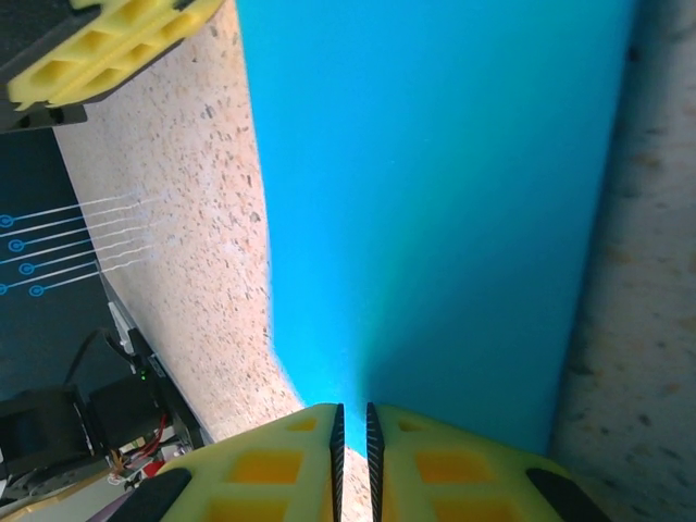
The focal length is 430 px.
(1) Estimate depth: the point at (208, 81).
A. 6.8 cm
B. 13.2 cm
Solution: B.
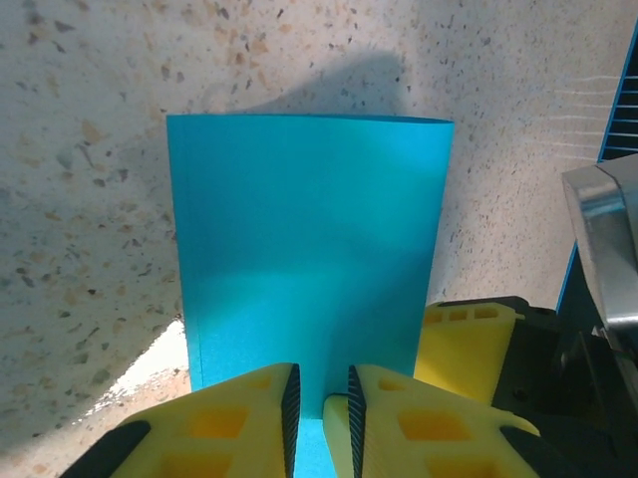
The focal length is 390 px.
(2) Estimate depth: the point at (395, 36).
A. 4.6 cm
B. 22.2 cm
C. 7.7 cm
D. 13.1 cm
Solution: D.
